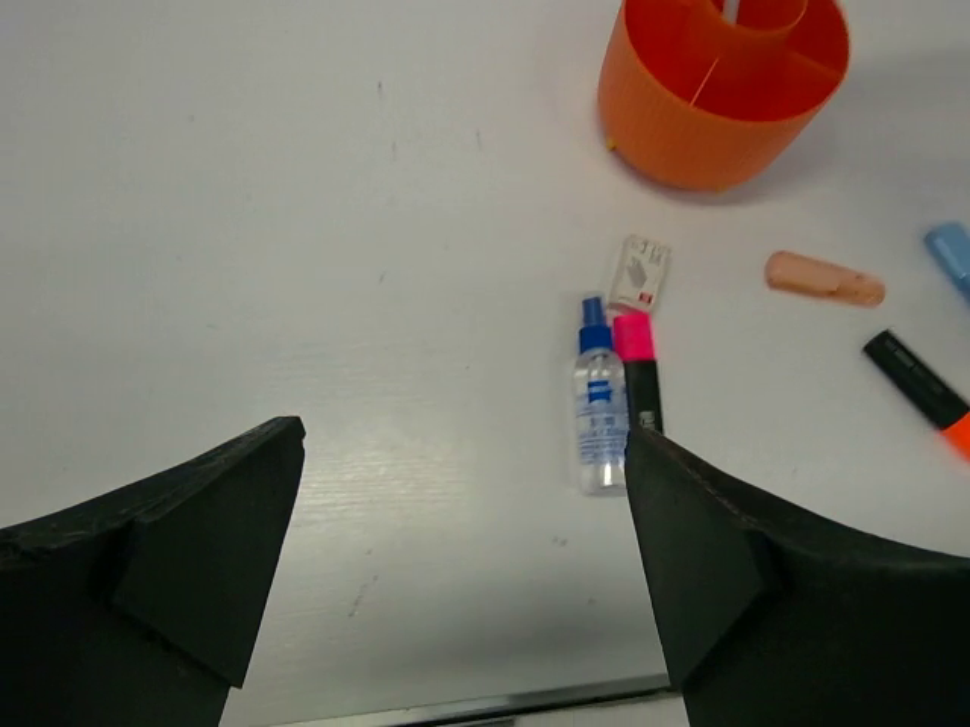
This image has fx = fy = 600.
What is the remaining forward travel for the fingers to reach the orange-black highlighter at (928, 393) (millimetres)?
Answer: Looks like 161 millimetres.
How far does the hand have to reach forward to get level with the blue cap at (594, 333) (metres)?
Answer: Still 0.182 metres.
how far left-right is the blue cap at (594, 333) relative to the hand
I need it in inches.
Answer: 3.0 inches to the right or so.
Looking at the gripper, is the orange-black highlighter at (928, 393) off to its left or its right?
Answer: Right, judging by the image.
